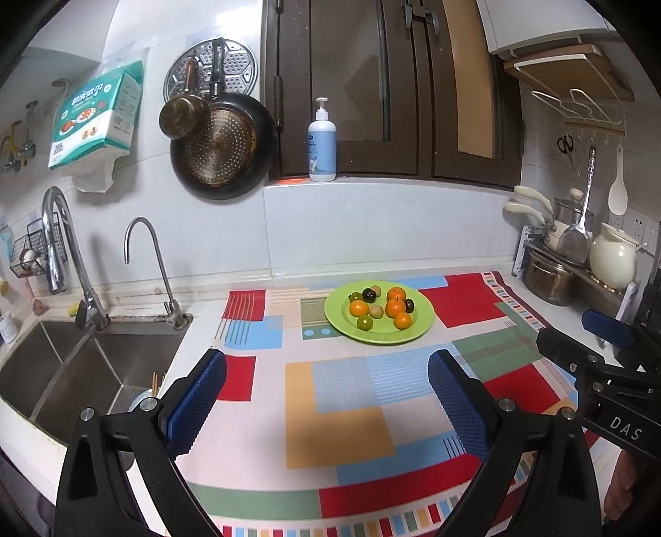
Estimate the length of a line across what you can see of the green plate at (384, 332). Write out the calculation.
Physical span ≈ 21.7 cm
Opposite edges: (324, 312), (434, 312)
Span in pixels = 434 - 324 = 110 px
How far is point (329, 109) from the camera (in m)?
0.49
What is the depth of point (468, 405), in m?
0.07
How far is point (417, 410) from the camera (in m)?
0.29
